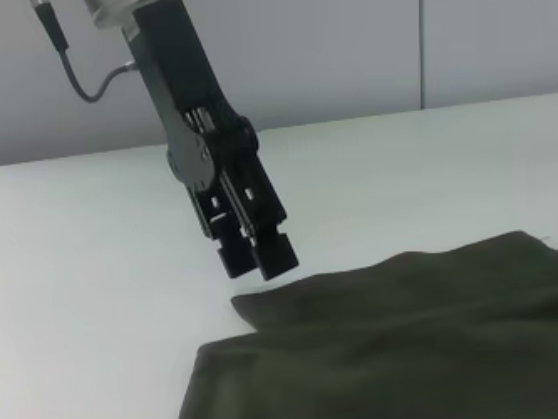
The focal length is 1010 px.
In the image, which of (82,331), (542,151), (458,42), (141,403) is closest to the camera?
(141,403)

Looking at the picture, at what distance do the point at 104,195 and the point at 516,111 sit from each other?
35.0cm

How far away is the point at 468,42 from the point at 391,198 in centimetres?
25.0

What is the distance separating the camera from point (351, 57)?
865mm

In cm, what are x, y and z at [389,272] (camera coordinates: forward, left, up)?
(58.5, -6.3, -3.6)

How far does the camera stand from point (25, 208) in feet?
2.365

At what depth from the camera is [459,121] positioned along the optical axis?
2.724 ft

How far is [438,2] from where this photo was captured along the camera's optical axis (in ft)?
2.820

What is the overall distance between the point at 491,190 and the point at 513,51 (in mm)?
241

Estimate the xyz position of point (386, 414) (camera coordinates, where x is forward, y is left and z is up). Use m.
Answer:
(0.458, -0.047, -0.090)

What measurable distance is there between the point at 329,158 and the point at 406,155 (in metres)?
0.058

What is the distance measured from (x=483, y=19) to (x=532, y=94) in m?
0.086

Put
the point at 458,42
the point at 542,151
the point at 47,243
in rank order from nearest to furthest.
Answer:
the point at 47,243, the point at 542,151, the point at 458,42

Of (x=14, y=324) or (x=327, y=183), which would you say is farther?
(x=327, y=183)

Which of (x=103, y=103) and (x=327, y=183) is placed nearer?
(x=327, y=183)

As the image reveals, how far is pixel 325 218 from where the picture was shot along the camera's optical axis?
66.7 centimetres

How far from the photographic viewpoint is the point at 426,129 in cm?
81.8

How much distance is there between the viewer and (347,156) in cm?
77.2

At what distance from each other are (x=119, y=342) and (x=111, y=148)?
34.5 centimetres

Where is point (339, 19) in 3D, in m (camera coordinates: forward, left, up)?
(0.850, -0.051, 0.161)

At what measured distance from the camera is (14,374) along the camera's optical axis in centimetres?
51.8

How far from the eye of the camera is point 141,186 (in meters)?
0.743

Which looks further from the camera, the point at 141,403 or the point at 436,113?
the point at 436,113
